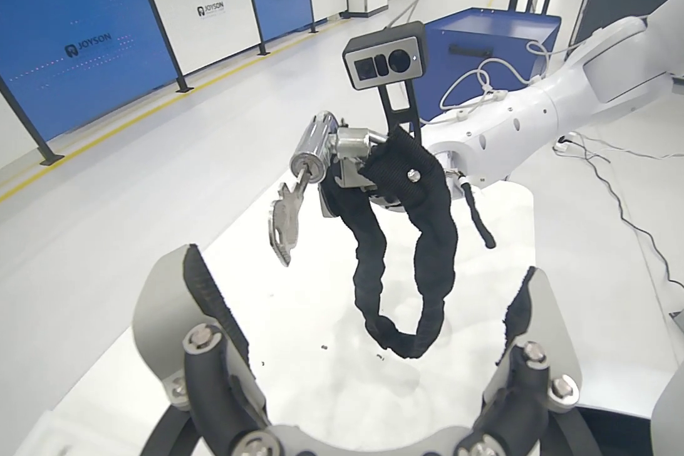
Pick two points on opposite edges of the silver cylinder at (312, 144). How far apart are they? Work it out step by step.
Physical size ≈ 1.6 cm
Edge pixels: (301, 140), (330, 151)
Size in the image = √((330 − 301)² + (151 − 140)²) = 31 px
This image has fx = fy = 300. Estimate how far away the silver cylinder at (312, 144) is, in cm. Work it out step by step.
Distance from the camera = focal length × physical size ÷ size in the image = 300 × 1.6 ÷ 31 = 15.5 cm
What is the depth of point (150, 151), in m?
2.160
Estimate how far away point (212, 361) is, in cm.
7.6
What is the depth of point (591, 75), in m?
0.364
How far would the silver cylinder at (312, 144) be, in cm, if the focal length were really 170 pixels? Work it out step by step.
Distance from the camera = focal length × physical size ÷ size in the image = 170 × 1.6 ÷ 31 = 8.8 cm
